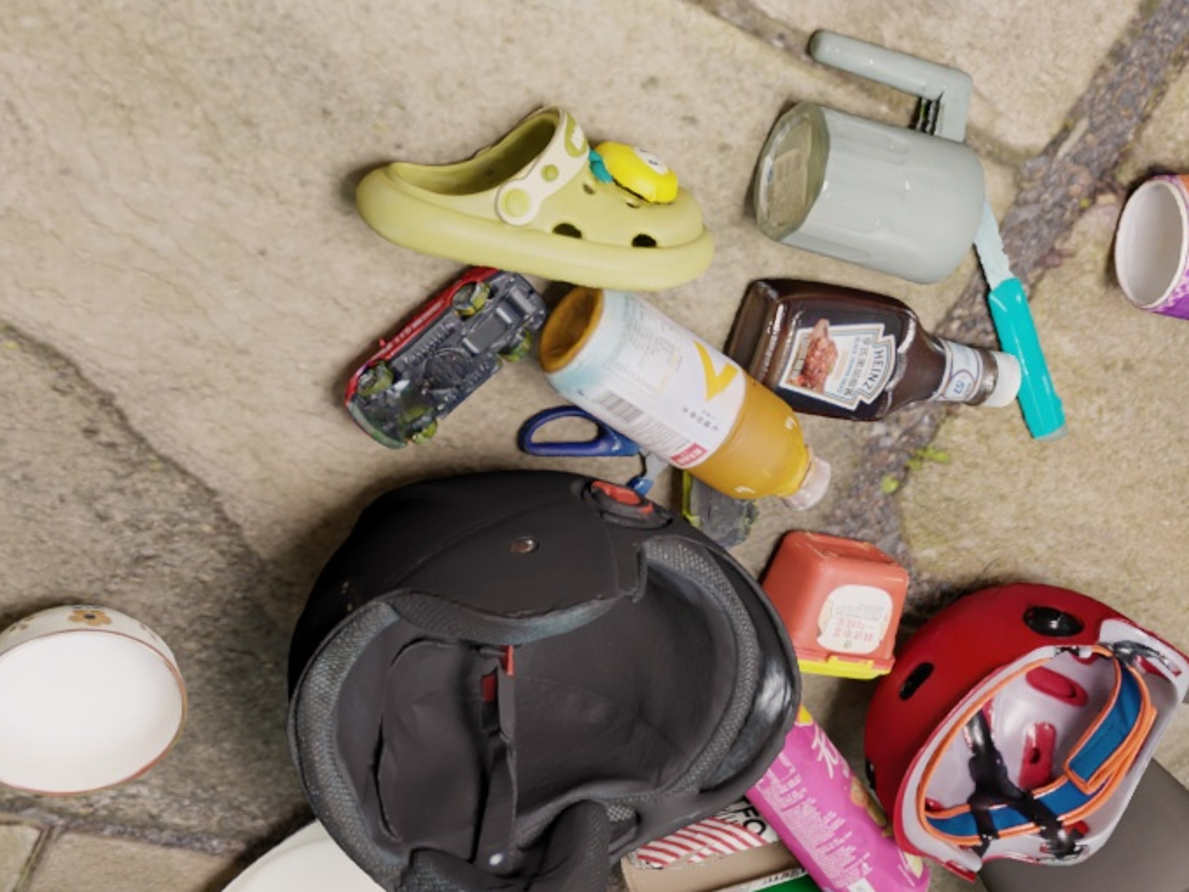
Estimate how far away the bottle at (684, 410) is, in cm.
89.4
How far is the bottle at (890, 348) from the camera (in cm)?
98.5
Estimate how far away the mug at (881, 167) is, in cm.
89.4
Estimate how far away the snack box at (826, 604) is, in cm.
105.6
